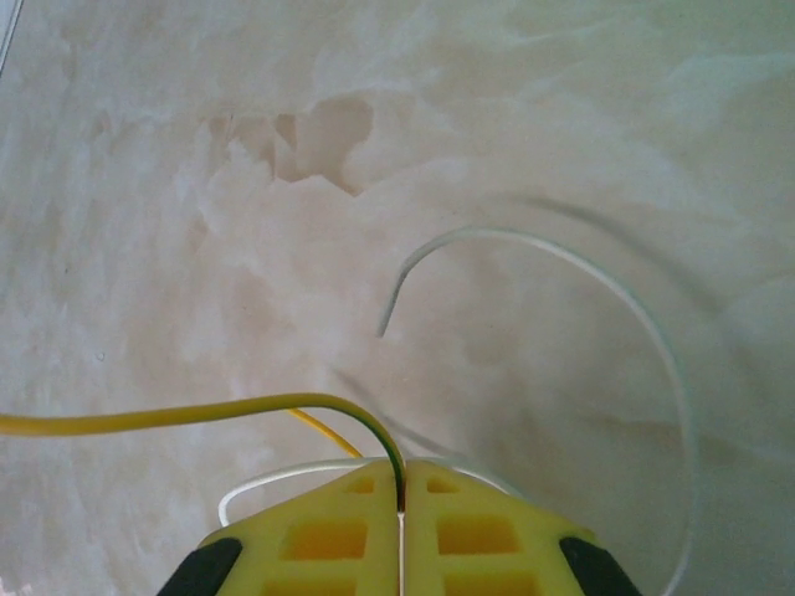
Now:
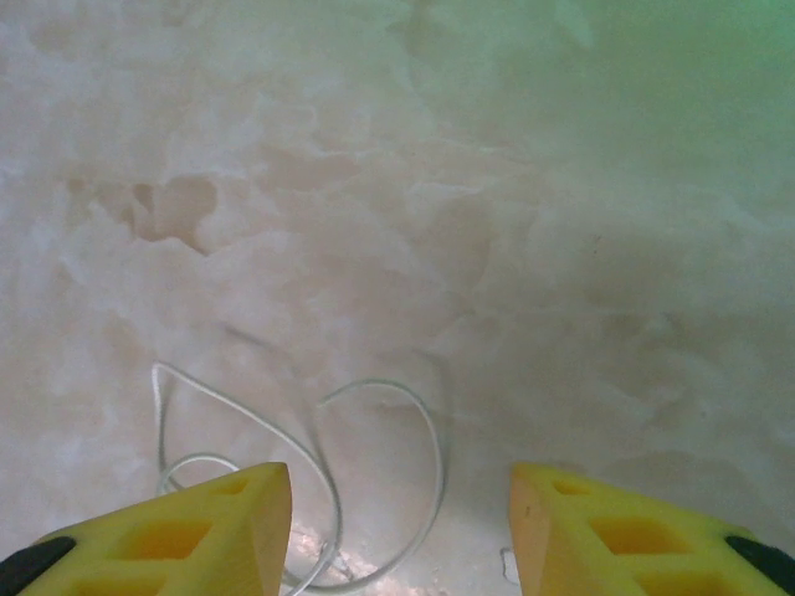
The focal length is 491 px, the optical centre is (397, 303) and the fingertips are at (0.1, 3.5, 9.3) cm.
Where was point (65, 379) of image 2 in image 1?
[194, 343]
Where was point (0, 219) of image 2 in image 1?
[148, 170]
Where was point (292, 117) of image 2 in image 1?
[477, 1]
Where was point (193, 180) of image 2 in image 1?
[344, 102]
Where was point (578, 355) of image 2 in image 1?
out of view
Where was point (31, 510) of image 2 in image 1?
[156, 491]
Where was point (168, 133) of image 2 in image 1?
[317, 49]
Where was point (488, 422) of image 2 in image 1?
out of view
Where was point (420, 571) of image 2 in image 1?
out of view
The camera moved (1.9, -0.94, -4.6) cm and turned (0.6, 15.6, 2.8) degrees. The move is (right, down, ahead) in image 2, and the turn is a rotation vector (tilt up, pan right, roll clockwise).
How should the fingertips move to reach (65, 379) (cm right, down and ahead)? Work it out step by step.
In image 1: (194, 343)
Lens distortion: too large to triangulate
Depth by eye ~ 18.1 cm
Right of the camera ~ -12.4 cm
Down from the camera ~ 2.8 cm
From the fingertips = (right, down, depth) - fingertips = (-12.4, 2.8, 18.1) - (0.1, 3.5, 9.3) = (-12.5, -0.7, 8.8) cm
Between the fingers? no
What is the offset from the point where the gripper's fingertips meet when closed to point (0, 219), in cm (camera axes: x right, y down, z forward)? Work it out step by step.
In image 1: (148, 170)
Lens distortion: small
Without the rotation = (148, 170) rotated by (-0.6, -15.6, -2.8) degrees = (-60, 167)
Shift in x = -60 - 0 = -60 px
Pixels from centre = -60 - 397 = -457 px
Depth = (focal length * move right - pixels from centre * move ahead) / shift = (491 * 1.9 - (-457) * (-4.6)) / (-60) = (932.9 - 2102.2) / (-60) = -1169.3 / (-60) = 19.5 cm
Right of the camera ~ -16.0 cm
Down from the camera ~ -3.4 cm
From the fingertips = (right, down, depth) - fingertips = (-16.0, -3.4, 19.5) - (0.1, 3.5, 9.3) = (-16.1, -6.9, 10.2) cm
Between the fingers? no
